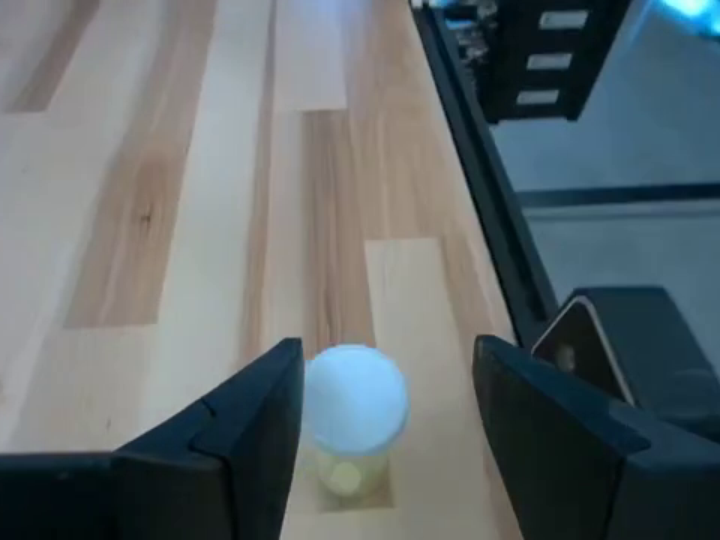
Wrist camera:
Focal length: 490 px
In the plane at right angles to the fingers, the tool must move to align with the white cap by 0.007m left and 0.008m down.
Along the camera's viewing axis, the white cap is 0.111m out.
